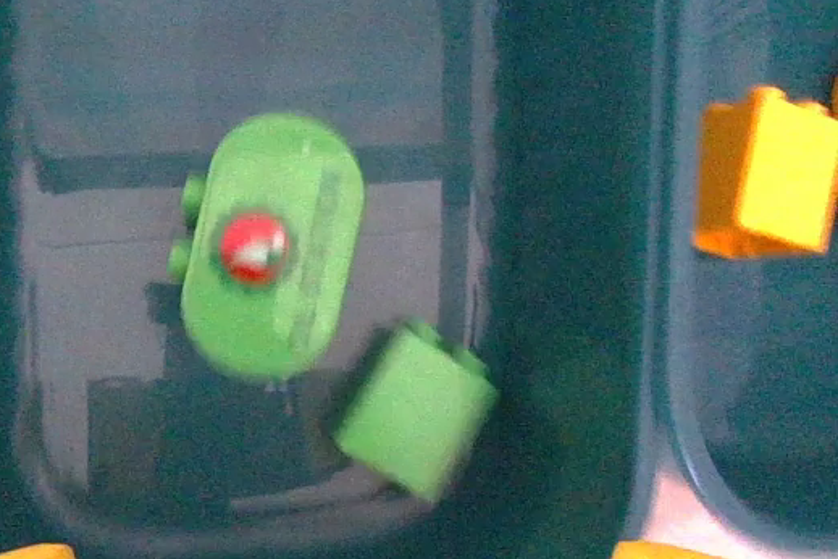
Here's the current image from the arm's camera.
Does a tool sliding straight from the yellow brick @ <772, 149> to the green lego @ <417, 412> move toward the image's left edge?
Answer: yes
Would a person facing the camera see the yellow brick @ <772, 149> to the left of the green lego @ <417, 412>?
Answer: yes
